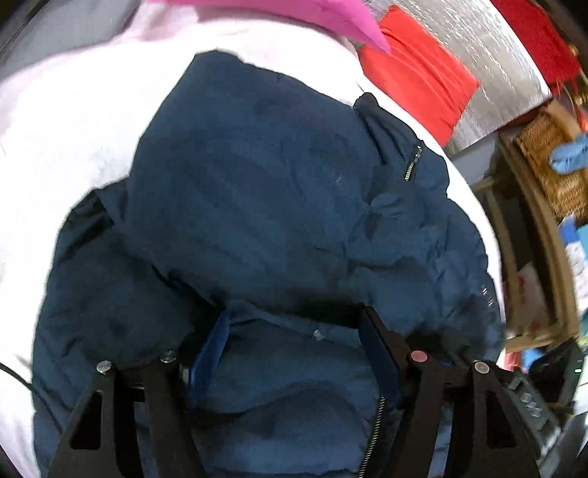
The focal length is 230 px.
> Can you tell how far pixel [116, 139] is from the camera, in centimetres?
12 cm.
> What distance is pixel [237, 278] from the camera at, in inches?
5 in.
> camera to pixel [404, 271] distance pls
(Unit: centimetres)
15 cm.
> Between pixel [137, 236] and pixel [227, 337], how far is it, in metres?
0.07 m.
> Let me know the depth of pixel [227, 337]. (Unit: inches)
4 in.
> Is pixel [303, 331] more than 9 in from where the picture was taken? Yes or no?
No.
